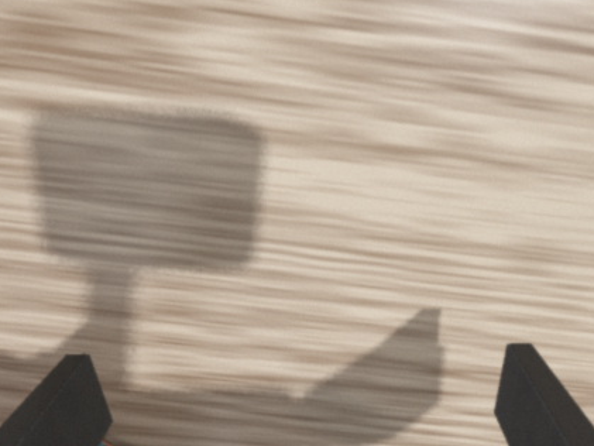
Is the surface at (113, 83) farther from the camera than the surface at (26, 318)? Yes or no? -> no
What's the camera depth reading for the surface at (64, 222) in cm? Leave out the unit. -> 13.6
Camera-wise, the surface at (171, 134) or the surface at (383, 435), which is closer? -> surface at (171, 134)
